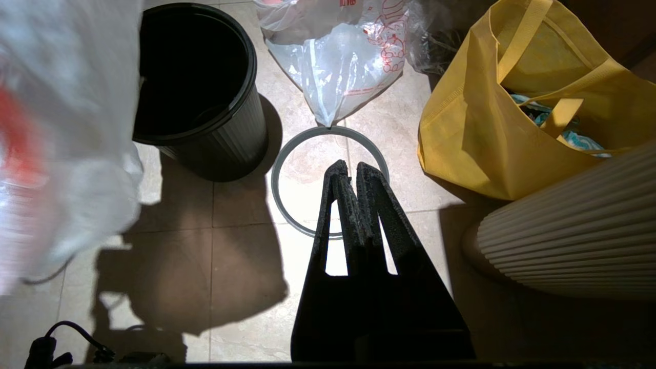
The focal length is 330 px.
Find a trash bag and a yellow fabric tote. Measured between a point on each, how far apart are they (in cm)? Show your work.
Trash bag: at (335, 39), depth ≈ 74.8 cm
Yellow fabric tote: at (529, 52), depth ≈ 49.6 cm
Difference in the image plane ≈ 31.7 cm
Depth difference = 74.8 − 49.6 = 25.2 cm
Distance = √(difference in the image plane² + depth difference²) = √(31.7² + 25.2²) = 40.5 cm
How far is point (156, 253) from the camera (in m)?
0.672
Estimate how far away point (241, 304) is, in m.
0.639
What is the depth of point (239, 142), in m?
0.611
